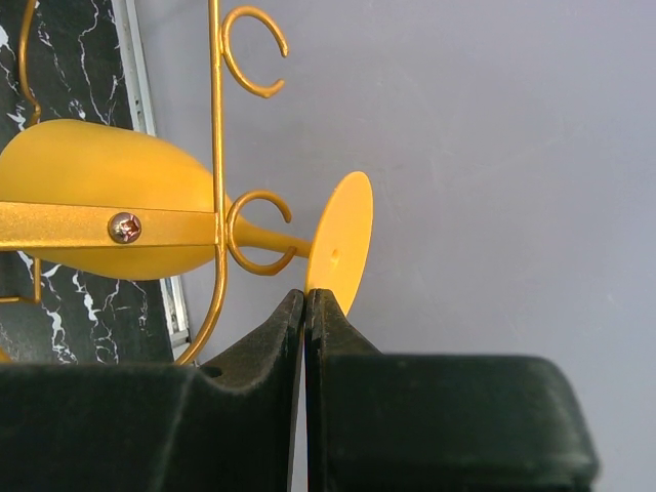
| the spot at pixel (518, 222) distance to camera | 25.9cm |
| depth order the spot at pixel (624, 287) vs the spot at pixel (392, 337) - farther | The spot at pixel (392, 337) |
| the spot at pixel (57, 288) distance from lens | 39.5cm |
| camera-to-spot at pixel (167, 203) distance | 17.1cm |
| real distance the spot at pixel (402, 261) to the spot at pixel (392, 337) | 6.8cm |
| the spot at pixel (80, 271) z-depth | 41.1cm |
| the spot at pixel (167, 203) / the spot at pixel (518, 222) distance | 21.0cm |
| the spot at pixel (402, 261) distance to camera | 32.1cm |
